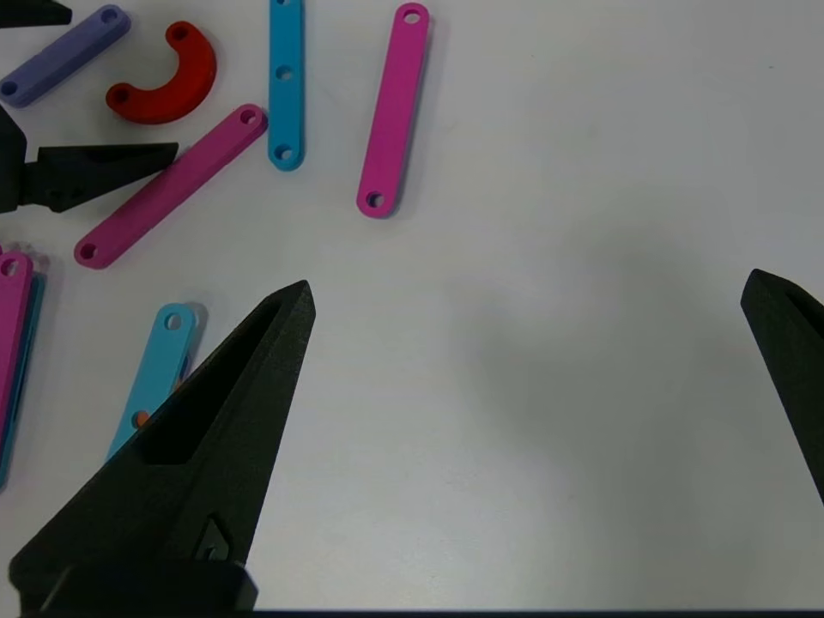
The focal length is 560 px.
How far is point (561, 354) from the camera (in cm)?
28.0
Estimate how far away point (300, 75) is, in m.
0.318
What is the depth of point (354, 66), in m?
0.326
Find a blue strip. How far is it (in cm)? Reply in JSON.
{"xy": [293, 80], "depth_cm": 31.6}
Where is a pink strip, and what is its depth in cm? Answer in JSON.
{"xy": [106, 243], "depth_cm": 29.7}
